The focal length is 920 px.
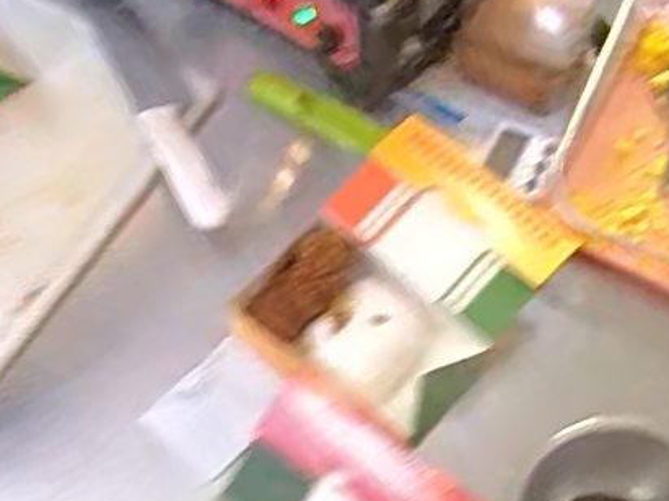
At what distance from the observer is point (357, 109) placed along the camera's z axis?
2.891 ft

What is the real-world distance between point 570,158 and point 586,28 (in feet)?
0.383

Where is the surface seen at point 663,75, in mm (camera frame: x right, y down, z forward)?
(307, -162, 857)

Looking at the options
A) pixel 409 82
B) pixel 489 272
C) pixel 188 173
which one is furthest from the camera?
pixel 409 82

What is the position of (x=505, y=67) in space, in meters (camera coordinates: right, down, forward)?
(0.158, -0.168, 0.859)

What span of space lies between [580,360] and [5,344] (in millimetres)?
475

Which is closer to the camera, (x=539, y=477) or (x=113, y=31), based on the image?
(x=539, y=477)

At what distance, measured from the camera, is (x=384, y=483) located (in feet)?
1.906

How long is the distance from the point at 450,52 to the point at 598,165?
17.7cm

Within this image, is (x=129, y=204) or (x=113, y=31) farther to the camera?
(x=113, y=31)

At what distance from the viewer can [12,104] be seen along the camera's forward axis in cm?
86.1

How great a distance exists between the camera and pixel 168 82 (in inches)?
34.00

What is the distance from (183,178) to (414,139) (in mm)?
198

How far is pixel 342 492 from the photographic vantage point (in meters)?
0.591

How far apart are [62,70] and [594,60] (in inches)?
19.23

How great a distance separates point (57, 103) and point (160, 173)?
0.128m

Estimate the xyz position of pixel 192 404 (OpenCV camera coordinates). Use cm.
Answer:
(-11.1, 12.1, 72.3)

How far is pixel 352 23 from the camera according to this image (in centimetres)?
78.9

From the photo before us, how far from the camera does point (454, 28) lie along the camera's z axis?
878mm

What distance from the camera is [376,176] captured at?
747 mm

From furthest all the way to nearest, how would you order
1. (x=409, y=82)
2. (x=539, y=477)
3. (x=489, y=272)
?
(x=409, y=82)
(x=489, y=272)
(x=539, y=477)

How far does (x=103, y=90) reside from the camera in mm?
871
